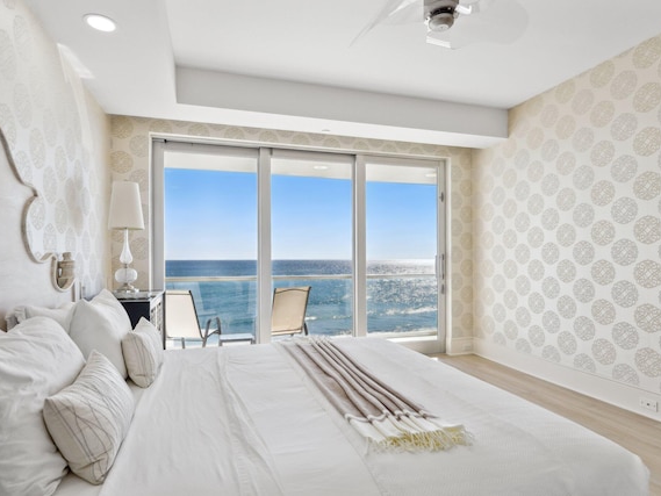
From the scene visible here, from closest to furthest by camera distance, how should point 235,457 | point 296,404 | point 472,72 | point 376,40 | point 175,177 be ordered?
point 235,457 → point 296,404 → point 376,40 → point 472,72 → point 175,177

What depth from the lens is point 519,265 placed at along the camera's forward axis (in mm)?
4003

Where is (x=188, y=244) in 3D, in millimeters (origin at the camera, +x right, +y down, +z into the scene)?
(-1455, -36, 3915)

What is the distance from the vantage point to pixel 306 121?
3541 millimetres

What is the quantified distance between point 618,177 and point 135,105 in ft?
12.8

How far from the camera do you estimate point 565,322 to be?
11.5 ft

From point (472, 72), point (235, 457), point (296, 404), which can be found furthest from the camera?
point (472, 72)

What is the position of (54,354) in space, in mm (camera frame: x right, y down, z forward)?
(-921, 356, 1261)

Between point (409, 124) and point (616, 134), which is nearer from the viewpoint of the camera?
point (616, 134)

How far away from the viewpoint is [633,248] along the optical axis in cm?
293

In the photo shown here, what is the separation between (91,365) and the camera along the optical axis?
1366 millimetres

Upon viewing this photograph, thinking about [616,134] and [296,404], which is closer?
[296,404]

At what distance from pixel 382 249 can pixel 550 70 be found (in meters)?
2.32

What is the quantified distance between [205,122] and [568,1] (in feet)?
9.66

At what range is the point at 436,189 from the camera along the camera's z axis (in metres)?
4.74

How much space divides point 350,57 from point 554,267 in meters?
2.61

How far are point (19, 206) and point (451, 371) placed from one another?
2.20m

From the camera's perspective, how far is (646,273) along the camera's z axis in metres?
2.85

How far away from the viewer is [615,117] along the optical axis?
3056 mm

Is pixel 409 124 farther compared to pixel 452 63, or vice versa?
pixel 409 124

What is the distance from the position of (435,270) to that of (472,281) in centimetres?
47

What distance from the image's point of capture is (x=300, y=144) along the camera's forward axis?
404cm

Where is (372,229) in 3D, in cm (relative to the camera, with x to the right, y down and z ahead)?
(48, -22, 449)
